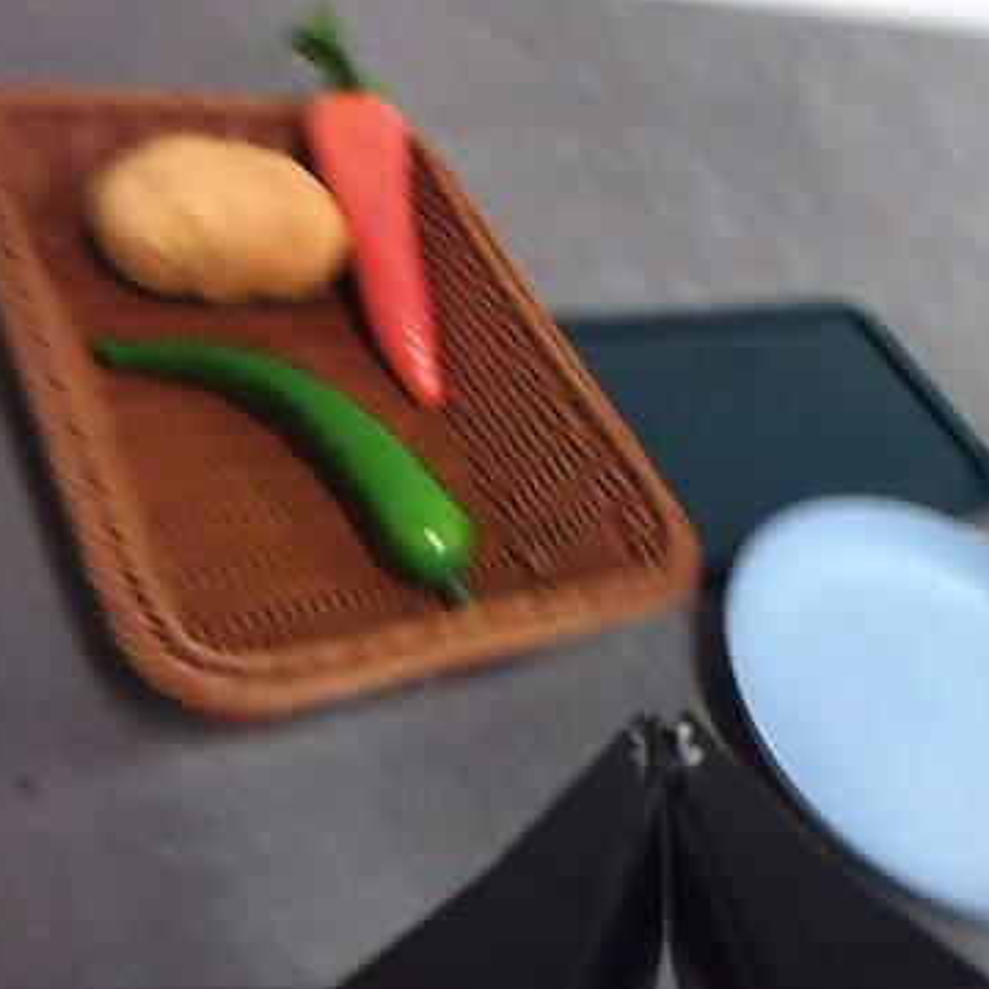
1. Which sits closer to the frame's left border: the red-orange carrot or the yellow-orange round fruit at pixel <219, 216>?
The yellow-orange round fruit.
2. Would moving the gripper leftward in the image take it from the yellow-orange round fruit at pixel <219, 216> toward the red-orange carrot?
No.
3. Which of the long green pepper at pixel <315, 428> or the red-orange carrot sits with a smaller gap to the image's upper border?
The red-orange carrot.
4. With y measured upward from the image's bottom edge, which of the long green pepper at pixel <315, 428> or the yellow-orange round fruit at pixel <219, 216> comes first when sorting by y ascending?
The long green pepper.
